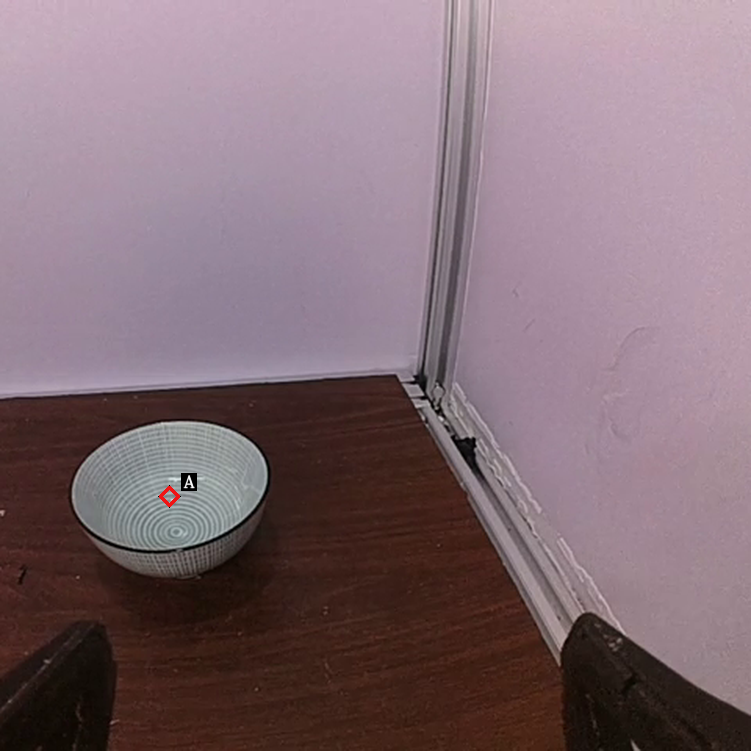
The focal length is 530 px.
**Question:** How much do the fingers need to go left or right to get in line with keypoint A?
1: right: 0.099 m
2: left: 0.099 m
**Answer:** 2

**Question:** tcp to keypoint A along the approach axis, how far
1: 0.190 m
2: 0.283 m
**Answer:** 1

